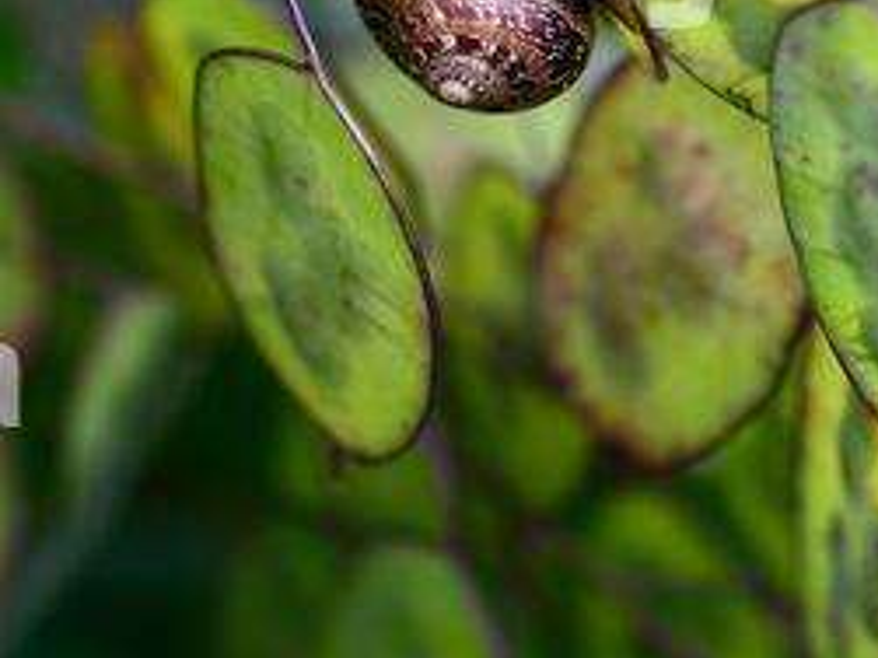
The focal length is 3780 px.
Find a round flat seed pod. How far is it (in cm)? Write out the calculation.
Position in the image: (666, 271)
Edges: (662, 85), (673, 463)
Apparent span = √((673 − 662)² + (463 − 85)²) = 378 px
Actual span ≈ 3.7 cm
Distance = focal length × actual span / apparent span = 3780 × 3.7 / 378 = 37.0 cm
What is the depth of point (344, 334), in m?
0.337
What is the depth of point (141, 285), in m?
0.468
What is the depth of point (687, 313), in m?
0.376
